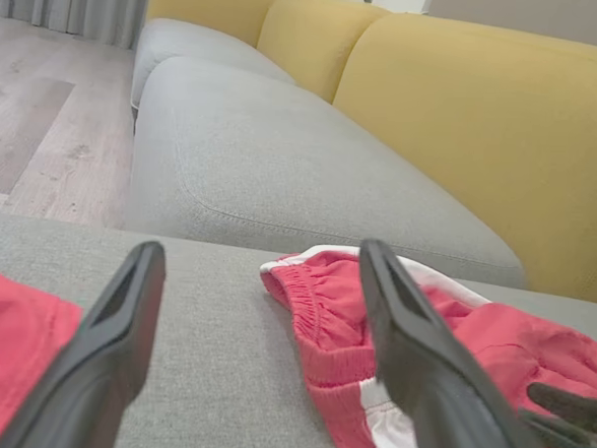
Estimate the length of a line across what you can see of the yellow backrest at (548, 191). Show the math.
Physical size ≈ 40.3 cm
Endpoints: (526, 271), (590, 45)
Apparent size = √((590 - 526)² + (271 - 45)²) = 235 px
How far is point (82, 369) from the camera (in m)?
0.073
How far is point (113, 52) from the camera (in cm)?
309.3
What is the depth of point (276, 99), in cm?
119.4
